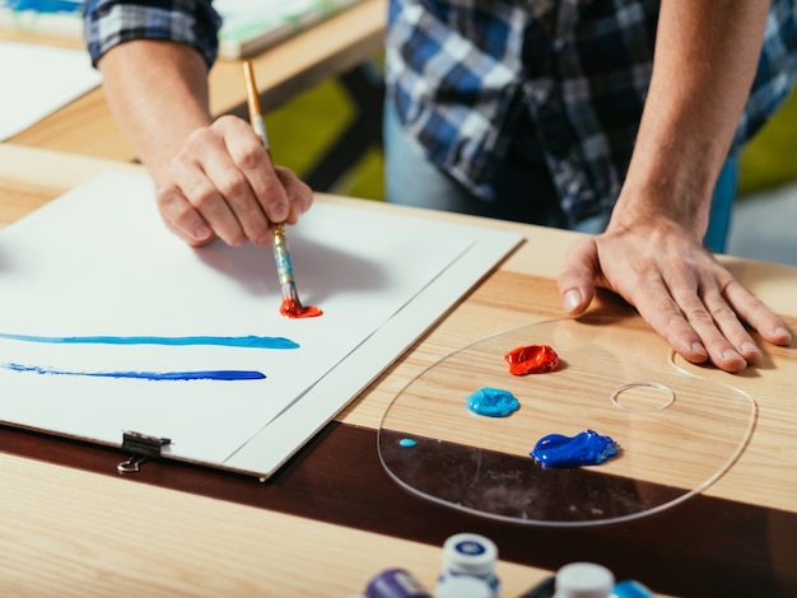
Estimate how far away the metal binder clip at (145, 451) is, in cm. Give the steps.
Edges: (121, 445), (170, 444)
Physical size: about 3.4 cm
Size in the image = sqrt((170 - 121)^2 + (445 - 444)^2) = 49 px
Focal length: about 1180 px
Depth = focal length * physical size / size in the image = 1180 * 3.4 / 49 = 81.9 cm
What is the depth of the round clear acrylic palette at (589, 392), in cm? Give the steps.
Edges: (377, 429), (755, 427)
Physical size: about 27.0 cm
Size in the image = sqrt((755 - 377)^2 + (429 - 427)^2) = 378 px
Depth = focal length * physical size / size in the image = 1180 * 27.0 / 378 = 84.3 cm
